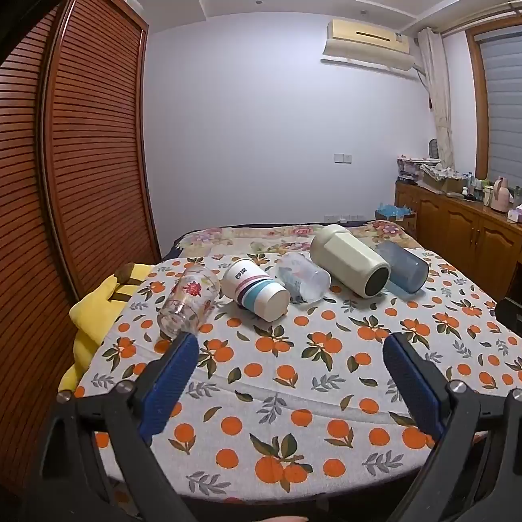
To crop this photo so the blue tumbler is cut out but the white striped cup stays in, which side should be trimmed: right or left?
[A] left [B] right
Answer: [B] right
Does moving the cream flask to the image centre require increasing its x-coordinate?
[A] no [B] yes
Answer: [A] no
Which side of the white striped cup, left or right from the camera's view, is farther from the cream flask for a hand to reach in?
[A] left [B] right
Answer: [A] left
